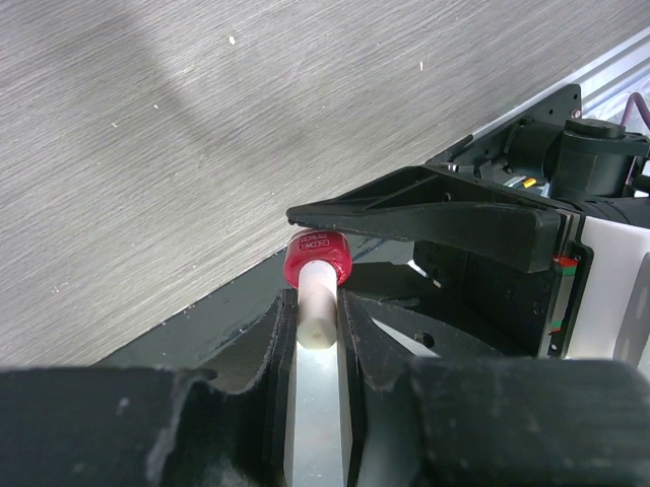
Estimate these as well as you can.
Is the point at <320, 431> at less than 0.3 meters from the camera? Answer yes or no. no
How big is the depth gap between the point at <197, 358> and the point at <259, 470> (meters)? 0.356 meters
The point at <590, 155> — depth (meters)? 0.360 meters
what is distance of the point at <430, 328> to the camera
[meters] 0.182 meters
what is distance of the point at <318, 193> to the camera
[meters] 0.402 meters
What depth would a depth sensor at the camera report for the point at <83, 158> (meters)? 0.307 meters
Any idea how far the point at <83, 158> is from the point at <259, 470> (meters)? 0.318 meters
